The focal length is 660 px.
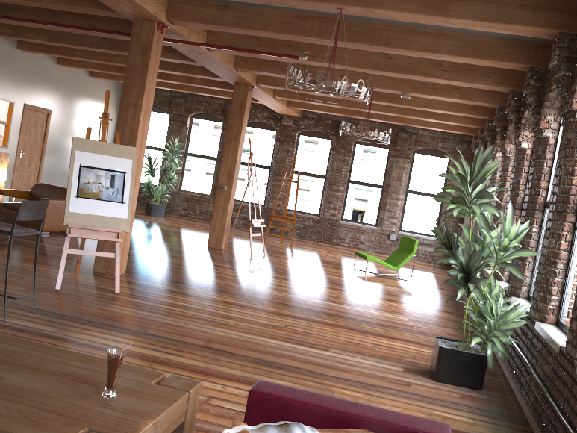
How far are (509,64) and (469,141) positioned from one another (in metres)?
9.14

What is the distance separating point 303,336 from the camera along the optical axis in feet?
21.6

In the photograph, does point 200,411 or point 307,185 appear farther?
point 307,185

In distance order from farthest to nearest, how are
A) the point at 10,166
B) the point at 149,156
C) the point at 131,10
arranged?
the point at 149,156 > the point at 10,166 > the point at 131,10

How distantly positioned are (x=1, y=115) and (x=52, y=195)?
10.1 ft

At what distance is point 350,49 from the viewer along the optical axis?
28.9 feet

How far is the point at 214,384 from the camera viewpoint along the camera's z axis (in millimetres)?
4678

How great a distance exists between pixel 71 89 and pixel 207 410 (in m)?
12.6

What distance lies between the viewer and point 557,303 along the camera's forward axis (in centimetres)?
549

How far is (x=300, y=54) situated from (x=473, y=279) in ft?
14.9

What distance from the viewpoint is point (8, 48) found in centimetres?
1276

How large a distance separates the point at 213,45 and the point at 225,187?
4.06 metres

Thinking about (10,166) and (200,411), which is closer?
(200,411)

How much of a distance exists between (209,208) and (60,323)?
11.9 meters

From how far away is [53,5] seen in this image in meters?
8.11

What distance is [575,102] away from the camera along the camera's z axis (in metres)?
5.42

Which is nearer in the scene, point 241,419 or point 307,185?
point 241,419

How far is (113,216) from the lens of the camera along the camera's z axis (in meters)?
7.11

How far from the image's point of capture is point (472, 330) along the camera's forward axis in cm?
584

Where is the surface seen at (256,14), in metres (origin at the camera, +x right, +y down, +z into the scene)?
(-0.37, -2.32, 7.54)

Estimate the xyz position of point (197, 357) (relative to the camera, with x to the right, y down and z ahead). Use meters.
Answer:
(-0.72, 1.11, 5.25)

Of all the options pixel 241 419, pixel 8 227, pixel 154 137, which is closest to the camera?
pixel 241 419

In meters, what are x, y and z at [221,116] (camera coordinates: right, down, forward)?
(-1.75, -2.62, 17.20)
